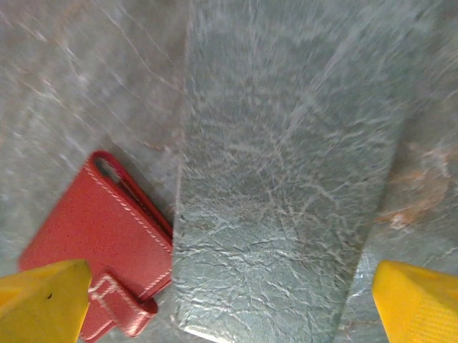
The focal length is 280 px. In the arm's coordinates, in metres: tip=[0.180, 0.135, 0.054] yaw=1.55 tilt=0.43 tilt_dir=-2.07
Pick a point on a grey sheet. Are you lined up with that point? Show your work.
Grey sheet: at (279, 214)
Where the gripper would land: (243, 257)
Error right in the picture ≈ 0.013 m
Error up in the picture ≈ 0.019 m
Picture right, in the arm's axes = (cos(yaw), sin(yaw)) = (cos(1.55), sin(1.55)) = (0.021, 1.000)
Picture up, in the arm's axes = (-sin(yaw), cos(yaw)) = (-1.000, 0.021)
Move = error right × picture right + error up × picture up = 0.013 × (0.021, 1.000) + 0.019 × (-1.000, 0.021) = (-0.019, 0.013) m
New position = tip + move = (0.180, 0.135) + (-0.019, 0.013) = (0.161, 0.148) m
Distance to move = √((-0.019)² + 0.013²) = 0.023 m
Lined up (within 0.02 m)? 0.023 ≥ 0.02, so no
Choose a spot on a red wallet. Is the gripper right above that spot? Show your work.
Red wallet: at (100, 229)
Where the gripper would land: (243, 257)
Error right in the picture ≈ -0.087 m
Error up in the picture ≈ -0.012 m (measured parallel to the ground, though from here the point appears above the landing spot)
Picture right, in the arm's axes = (cos(yaw), sin(yaw)) = (cos(1.55), sin(1.55)) = (0.021, 1.000)
Picture up, in the arm's axes = (-sin(yaw), cos(yaw)) = (-1.000, 0.021)
Move = error right × picture right + error up × picture up = -0.087 × (0.021, 1.000) + (-0.012) × (-1.000, 0.021) = (0.010, -0.087) m
New position = tip + move = (0.180, 0.135) + (0.010, -0.087) = (0.190, 0.048) m
Distance to move = √(0.010² + (-0.087)²) = 0.088 m
Lined up (within 0.02 m)? 0.088 ≥ 0.02, so no
